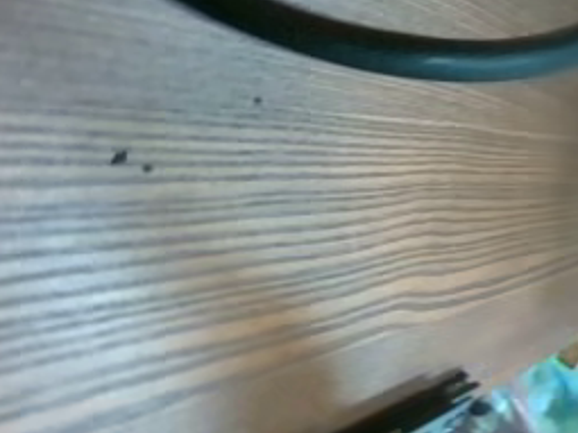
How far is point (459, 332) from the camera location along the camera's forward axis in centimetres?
54.0

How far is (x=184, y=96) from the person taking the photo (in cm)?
24.7

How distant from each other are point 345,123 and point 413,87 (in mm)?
42

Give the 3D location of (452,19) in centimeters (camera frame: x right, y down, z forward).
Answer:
(7.1, -8.7, 31.8)

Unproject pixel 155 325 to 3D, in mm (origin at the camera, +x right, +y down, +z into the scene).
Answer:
(-49, 42, 301)

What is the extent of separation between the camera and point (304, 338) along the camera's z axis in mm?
385

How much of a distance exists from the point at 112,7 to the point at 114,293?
4.11 inches

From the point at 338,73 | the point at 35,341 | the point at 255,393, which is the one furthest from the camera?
the point at 255,393

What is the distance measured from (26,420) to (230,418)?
119 mm

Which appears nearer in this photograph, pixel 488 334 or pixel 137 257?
pixel 137 257

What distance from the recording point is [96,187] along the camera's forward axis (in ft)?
0.804

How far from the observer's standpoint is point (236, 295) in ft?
1.068

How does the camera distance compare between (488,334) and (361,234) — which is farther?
(488,334)

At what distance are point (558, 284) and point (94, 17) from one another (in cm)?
55.3

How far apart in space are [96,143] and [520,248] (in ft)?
1.233

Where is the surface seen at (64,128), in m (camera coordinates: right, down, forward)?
(-0.061, -0.025, 0.227)

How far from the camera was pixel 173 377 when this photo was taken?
0.328 m

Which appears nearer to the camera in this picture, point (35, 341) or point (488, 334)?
point (35, 341)

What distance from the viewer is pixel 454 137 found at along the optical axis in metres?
0.376

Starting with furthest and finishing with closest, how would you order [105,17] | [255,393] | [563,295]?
[563,295], [255,393], [105,17]

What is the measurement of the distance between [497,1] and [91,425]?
0.826 feet

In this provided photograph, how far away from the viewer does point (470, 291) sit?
0.508 metres

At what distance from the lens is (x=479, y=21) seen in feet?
1.094
